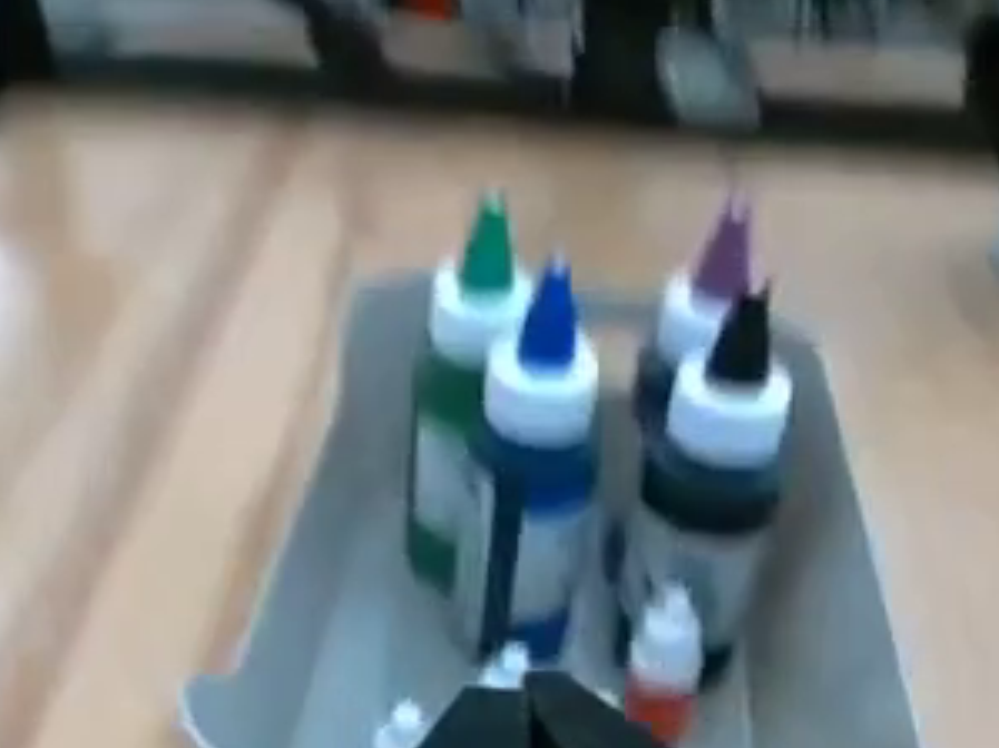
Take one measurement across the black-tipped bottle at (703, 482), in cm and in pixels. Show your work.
Actual size ≈ 3.2 cm
Edges: (643, 472), (778, 495)
Size in the image = √((778 − 643)² + (495 − 472)²) = 137 px
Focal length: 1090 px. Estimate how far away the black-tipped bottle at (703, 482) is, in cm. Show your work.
Depth = focal length × actual size ÷ size in the image = 1090 × 3.2 ÷ 137 = 25.5 cm
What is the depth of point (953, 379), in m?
0.45
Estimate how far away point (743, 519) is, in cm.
26.2
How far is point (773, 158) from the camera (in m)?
0.62
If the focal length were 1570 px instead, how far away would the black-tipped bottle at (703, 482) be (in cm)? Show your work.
Depth = focal length × actual size ÷ size in the image = 1570 × 3.2 ÷ 137 = 36.7 cm
